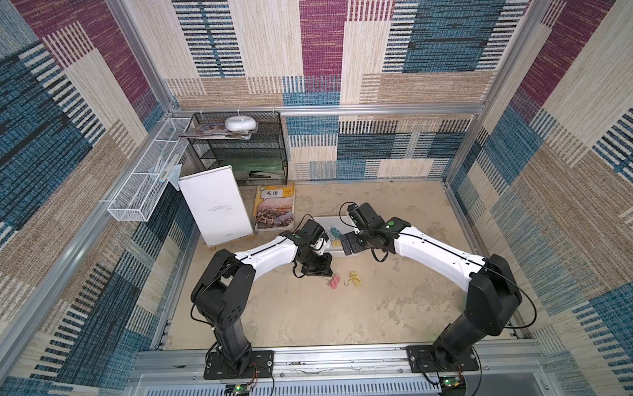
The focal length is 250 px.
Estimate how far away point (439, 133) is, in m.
1.075
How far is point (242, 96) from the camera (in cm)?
92.4
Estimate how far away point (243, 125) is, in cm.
88.9
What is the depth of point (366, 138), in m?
1.094
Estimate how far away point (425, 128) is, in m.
1.055
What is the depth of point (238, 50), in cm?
80.5
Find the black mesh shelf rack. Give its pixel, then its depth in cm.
(259, 160), 111.5 cm
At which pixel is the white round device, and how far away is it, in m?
(241, 123), 0.877 m
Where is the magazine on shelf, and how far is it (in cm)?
(219, 131), 91.7 cm
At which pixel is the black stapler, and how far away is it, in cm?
(255, 173), 112.4 cm
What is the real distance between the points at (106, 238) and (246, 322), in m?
0.472
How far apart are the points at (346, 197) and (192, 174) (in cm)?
65.2
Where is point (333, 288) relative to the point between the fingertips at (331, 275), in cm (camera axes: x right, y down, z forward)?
0.7, 4.9, 0.5
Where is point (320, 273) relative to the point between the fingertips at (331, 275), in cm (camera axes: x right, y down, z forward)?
-3.6, -2.6, -7.3
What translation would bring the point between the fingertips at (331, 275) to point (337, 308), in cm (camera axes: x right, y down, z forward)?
2.1, 11.1, -1.2
